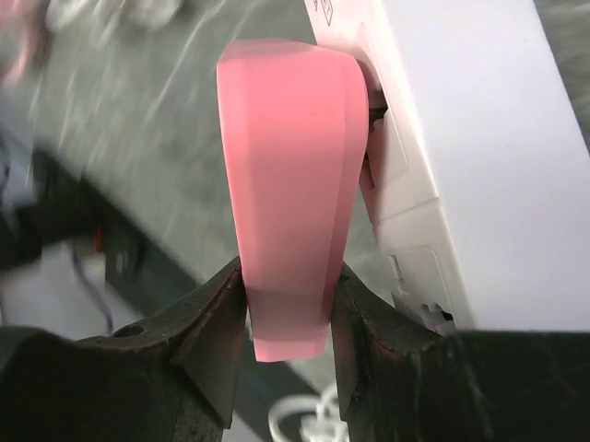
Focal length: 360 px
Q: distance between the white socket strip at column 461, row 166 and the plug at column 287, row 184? The distance is about 3.6 cm.
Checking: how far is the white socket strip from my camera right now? I'd say 6.7 cm.
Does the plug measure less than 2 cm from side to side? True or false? False.
